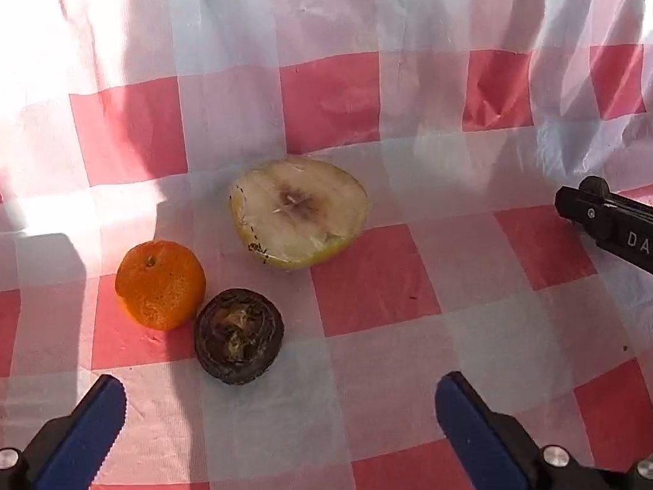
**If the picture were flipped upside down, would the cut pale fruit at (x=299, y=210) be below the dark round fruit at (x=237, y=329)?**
Yes

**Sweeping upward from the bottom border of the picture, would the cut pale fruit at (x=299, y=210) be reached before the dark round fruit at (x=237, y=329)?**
No

